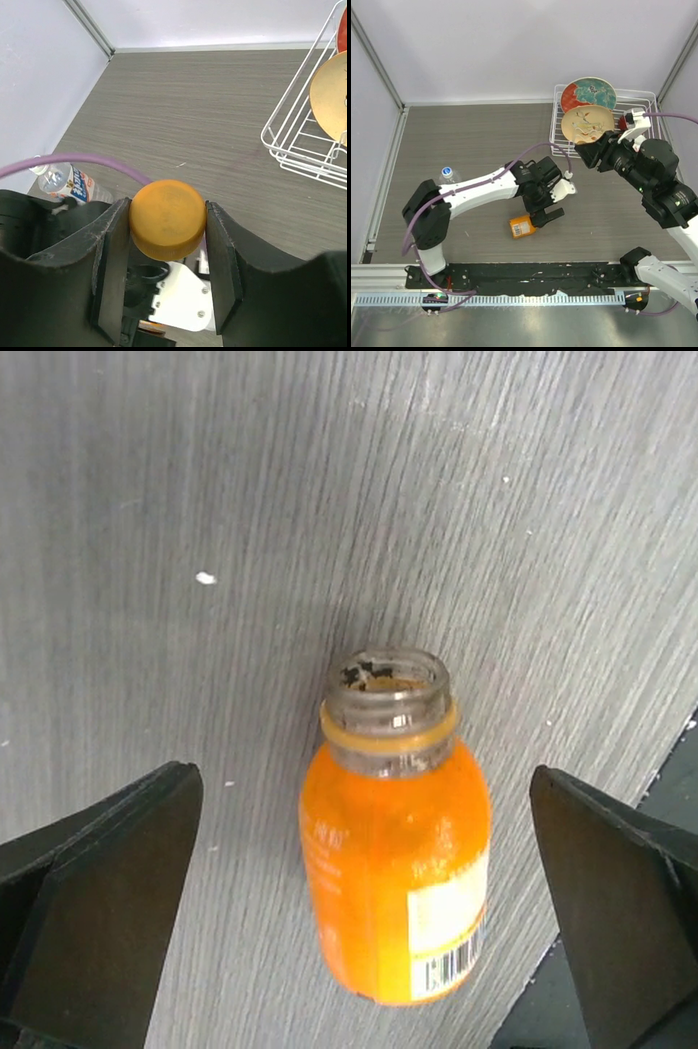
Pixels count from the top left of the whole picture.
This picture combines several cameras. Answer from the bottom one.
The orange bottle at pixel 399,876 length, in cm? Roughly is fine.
11 cm end to end.
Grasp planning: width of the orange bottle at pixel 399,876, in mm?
Best guess: 56 mm.
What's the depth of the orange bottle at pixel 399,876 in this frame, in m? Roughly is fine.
0.15 m, roughly.
